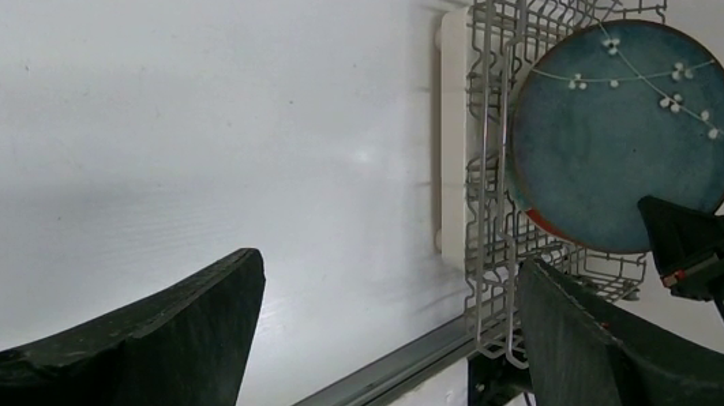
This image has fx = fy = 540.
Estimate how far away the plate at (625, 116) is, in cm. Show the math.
True span: about 21.1 cm
Opposite edges: (585, 244), (667, 26)
Apparent span = sqrt((667 - 585)^2 + (244 - 26)^2) = 233 px
Distance = focal length * true span / apparent span = 540 * 21.1 / 233 = 48.9 cm
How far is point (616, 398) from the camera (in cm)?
7.7
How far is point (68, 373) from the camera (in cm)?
6.5
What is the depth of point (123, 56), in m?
0.342
